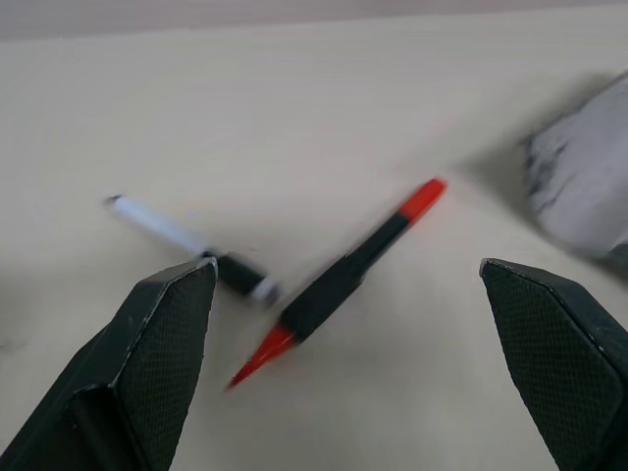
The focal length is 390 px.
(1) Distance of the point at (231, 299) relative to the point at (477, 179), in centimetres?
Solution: 13.9 cm.
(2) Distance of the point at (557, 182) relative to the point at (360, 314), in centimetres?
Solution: 11.2 cm.
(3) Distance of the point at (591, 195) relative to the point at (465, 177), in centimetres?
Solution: 6.0 cm.
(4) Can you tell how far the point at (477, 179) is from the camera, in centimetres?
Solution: 20.3 cm.
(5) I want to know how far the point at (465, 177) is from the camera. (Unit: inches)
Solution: 8.0 in.
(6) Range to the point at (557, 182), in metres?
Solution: 0.177 m.
